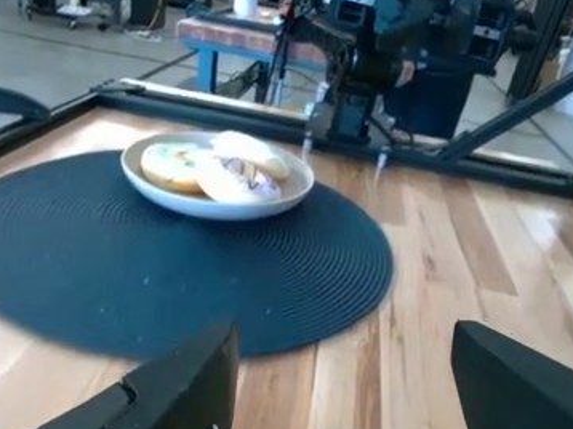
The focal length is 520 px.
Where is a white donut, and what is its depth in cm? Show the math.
Pixel: (236, 184)
Edge pixels: (199, 176), (278, 187)
Span in pixels = √((278 - 199)² + (187 - 176)²) = 80 px
Actual span ≈ 7.8 cm
Distance = focal length · actual span / span in pixels = 520 · 7.8 / 80 = 50.7 cm
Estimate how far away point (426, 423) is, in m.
0.32
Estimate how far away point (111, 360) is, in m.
0.32
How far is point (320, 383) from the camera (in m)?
0.34
